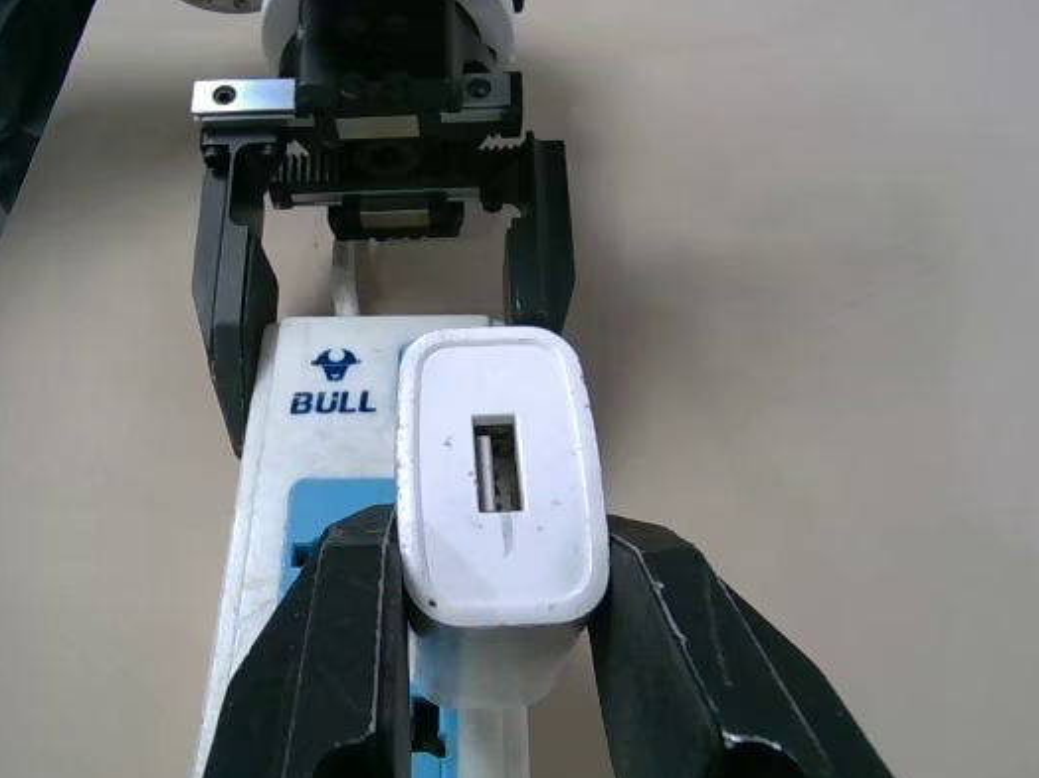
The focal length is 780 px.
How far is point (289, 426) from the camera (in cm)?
16.5
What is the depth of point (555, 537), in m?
0.085
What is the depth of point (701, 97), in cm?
27.1
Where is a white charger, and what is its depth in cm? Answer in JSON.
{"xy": [499, 474], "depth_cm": 9.3}
